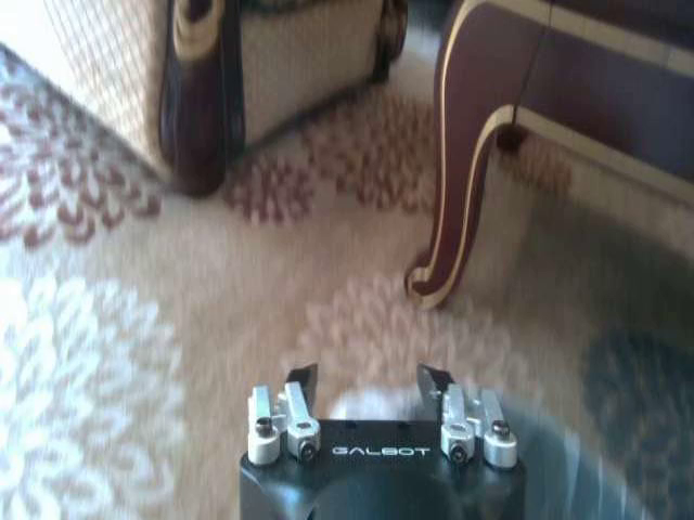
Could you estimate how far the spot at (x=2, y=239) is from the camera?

Somewhere near 607 mm.

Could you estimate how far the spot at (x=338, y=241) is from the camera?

Somewhere near 768 mm.

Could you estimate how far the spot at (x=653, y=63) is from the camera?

Somewhere near 386 mm.

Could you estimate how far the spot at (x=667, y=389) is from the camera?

Somewhere near 666 mm.

